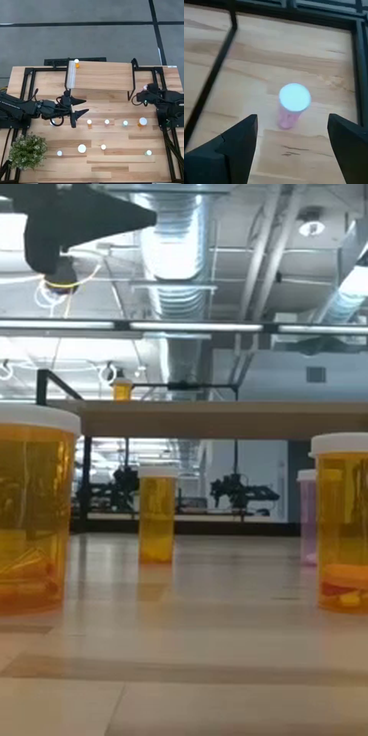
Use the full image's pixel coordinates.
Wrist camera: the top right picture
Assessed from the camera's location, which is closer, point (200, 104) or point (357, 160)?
point (357, 160)

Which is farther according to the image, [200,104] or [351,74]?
[351,74]

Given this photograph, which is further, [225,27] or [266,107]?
[225,27]

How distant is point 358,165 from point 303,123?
0.117 metres

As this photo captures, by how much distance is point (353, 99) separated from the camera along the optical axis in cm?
20.5

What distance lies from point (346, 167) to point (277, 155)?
0.327 ft

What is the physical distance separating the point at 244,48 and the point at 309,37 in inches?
3.95

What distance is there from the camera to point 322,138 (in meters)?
0.181

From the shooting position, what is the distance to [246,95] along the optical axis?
201 mm

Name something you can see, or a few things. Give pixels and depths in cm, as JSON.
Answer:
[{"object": "pink bottle", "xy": [291, 104], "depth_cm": 13.4}]

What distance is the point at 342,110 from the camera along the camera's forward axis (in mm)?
198

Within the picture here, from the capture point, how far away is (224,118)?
7.30 inches

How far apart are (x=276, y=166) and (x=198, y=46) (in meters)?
0.189

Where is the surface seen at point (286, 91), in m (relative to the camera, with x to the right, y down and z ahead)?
(0.009, -0.001, 0.139)

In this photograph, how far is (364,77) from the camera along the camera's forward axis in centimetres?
20.2

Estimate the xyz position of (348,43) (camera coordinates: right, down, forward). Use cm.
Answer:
(11.2, -7.5, 24.9)

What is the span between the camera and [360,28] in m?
0.241

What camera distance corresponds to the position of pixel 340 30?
26.1cm
